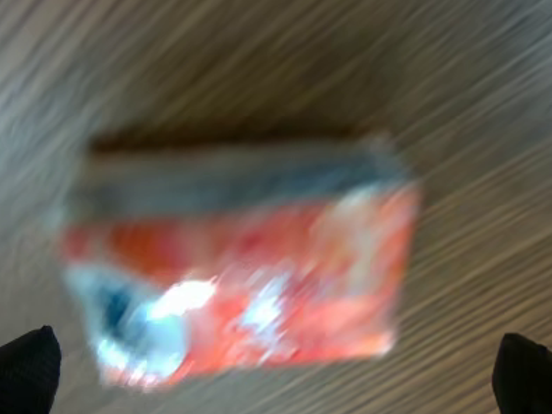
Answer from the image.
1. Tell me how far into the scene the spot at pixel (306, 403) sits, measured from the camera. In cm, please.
16.7
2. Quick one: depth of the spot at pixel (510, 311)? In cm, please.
14.9
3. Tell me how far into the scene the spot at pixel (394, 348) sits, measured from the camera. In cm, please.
15.4
